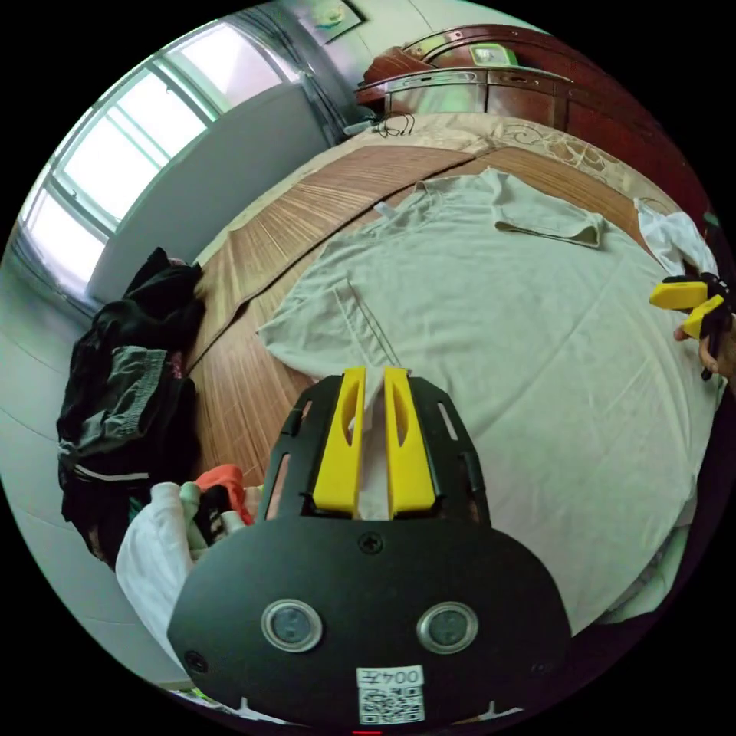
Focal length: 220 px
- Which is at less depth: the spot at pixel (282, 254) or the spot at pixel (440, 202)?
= spot at pixel (440, 202)
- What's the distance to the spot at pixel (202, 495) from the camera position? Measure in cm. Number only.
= 18.6
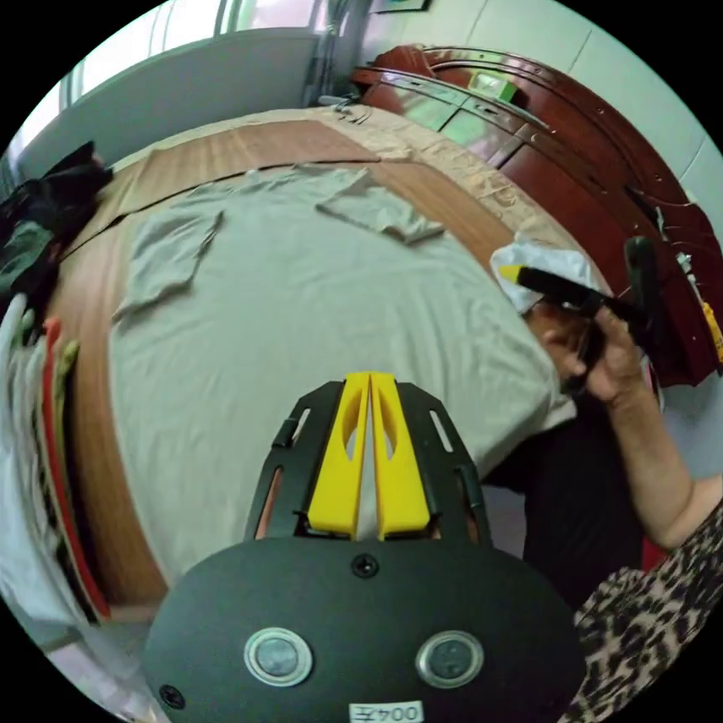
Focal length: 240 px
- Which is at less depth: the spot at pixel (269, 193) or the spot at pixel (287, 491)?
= spot at pixel (287, 491)
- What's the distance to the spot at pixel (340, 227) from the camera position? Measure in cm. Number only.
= 41.9
